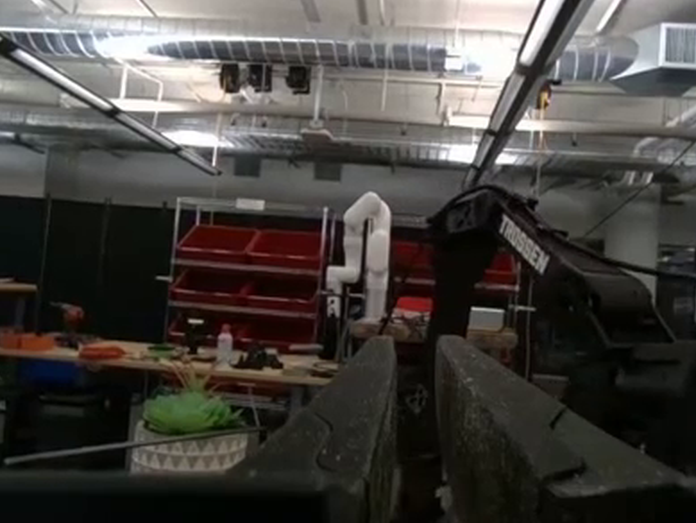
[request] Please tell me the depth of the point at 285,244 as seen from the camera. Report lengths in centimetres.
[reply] 375.7 centimetres
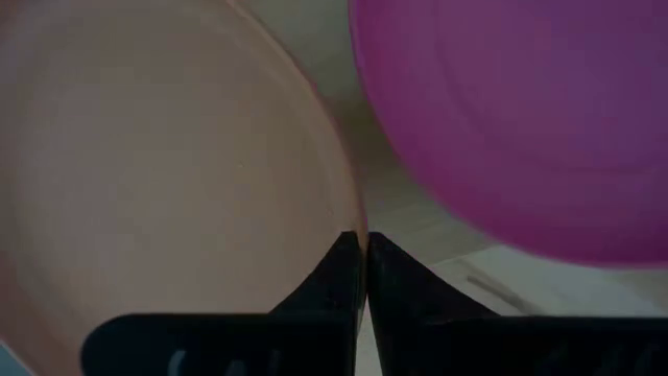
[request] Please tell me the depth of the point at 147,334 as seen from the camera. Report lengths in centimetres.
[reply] 3.4 centimetres
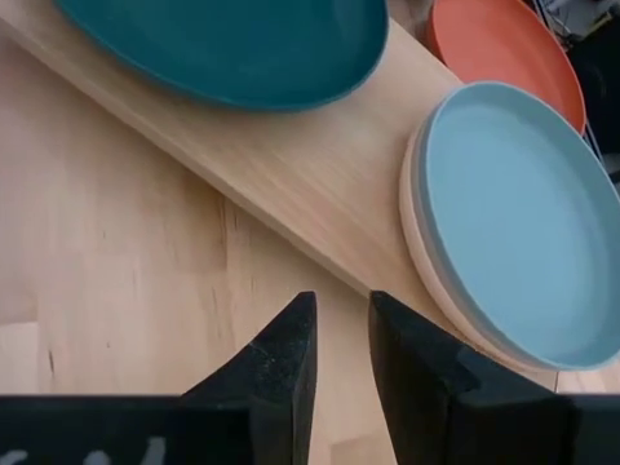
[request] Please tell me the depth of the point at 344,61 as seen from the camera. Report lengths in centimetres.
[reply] 24.8 centimetres
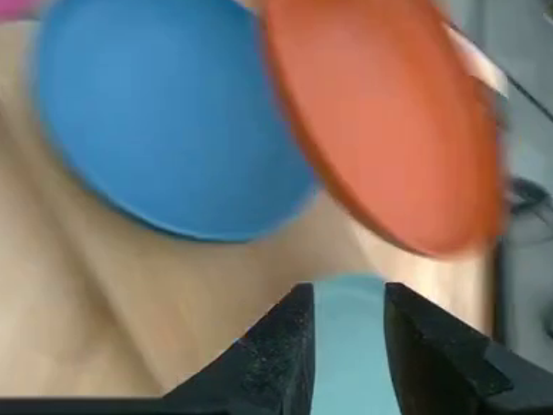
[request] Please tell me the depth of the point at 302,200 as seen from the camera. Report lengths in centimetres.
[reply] 31.7 centimetres
